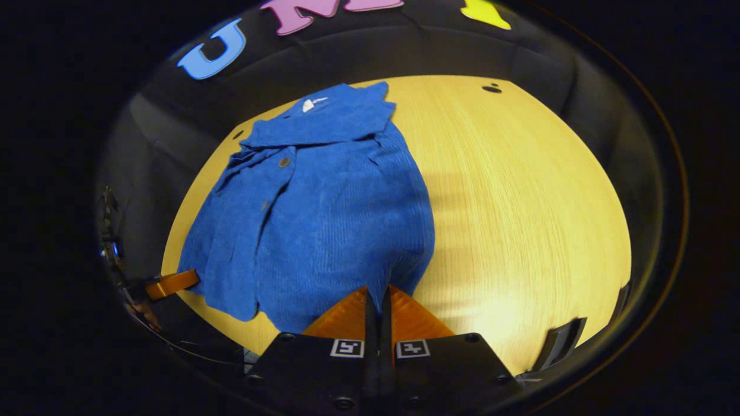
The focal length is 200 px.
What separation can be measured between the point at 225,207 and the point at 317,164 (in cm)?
20.0

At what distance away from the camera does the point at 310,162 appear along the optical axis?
268 millimetres

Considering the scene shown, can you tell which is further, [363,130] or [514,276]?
[363,130]

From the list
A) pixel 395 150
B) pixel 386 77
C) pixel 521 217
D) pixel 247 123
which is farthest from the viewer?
pixel 247 123

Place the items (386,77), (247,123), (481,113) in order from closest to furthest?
(481,113)
(386,77)
(247,123)

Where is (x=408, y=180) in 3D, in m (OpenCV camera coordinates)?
(0.041, -0.034, 0.199)

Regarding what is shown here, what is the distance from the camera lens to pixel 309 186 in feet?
0.776

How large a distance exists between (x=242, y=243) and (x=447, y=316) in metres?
0.253

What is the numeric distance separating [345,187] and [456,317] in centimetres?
19.3

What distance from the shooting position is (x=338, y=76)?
467 millimetres

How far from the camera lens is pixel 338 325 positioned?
0.081m

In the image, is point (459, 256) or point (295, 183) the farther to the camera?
point (295, 183)

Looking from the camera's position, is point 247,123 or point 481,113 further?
point 247,123

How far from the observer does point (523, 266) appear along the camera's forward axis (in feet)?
0.424

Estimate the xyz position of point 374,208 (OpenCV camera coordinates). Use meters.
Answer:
(0.005, 0.000, 0.193)

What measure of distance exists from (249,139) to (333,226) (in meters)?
0.342

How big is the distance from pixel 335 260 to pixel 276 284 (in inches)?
2.90

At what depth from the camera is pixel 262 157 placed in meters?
0.317

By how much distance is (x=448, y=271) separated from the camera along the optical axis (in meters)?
0.150

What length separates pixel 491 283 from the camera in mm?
132

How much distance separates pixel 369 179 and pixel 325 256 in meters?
0.109

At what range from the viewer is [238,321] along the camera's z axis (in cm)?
15.9

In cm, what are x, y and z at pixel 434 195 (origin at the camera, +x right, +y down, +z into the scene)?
(7.0, -1.6, 19.8)
